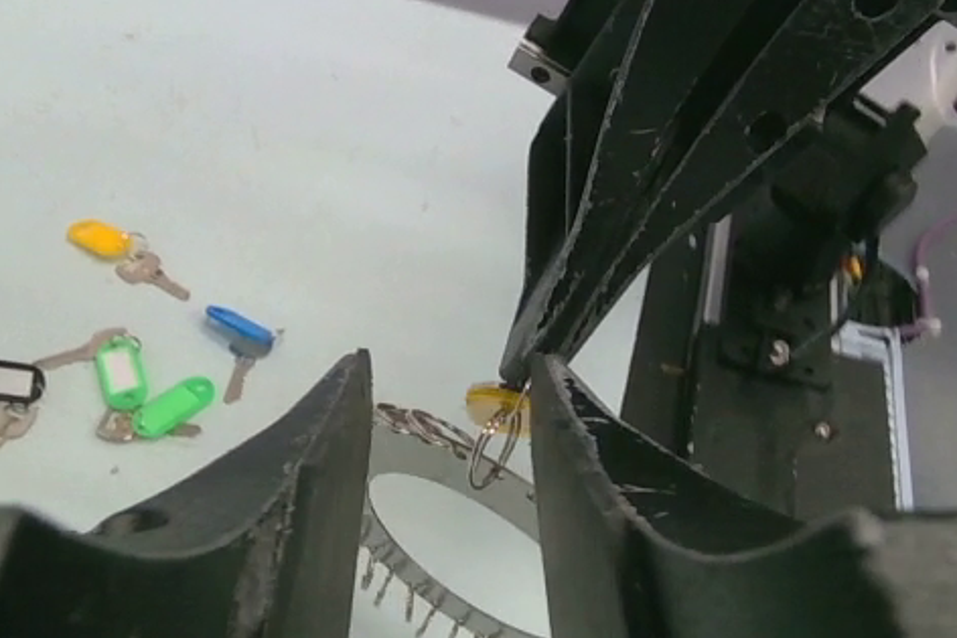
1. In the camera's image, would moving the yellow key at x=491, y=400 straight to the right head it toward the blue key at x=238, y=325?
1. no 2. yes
1.
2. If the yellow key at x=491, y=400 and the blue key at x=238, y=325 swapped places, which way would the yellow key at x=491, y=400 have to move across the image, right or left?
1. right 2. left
2.
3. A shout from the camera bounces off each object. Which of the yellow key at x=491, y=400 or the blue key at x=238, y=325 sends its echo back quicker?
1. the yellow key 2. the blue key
1.
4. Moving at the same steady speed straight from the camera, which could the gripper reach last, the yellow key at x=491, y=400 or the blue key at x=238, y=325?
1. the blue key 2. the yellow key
1.
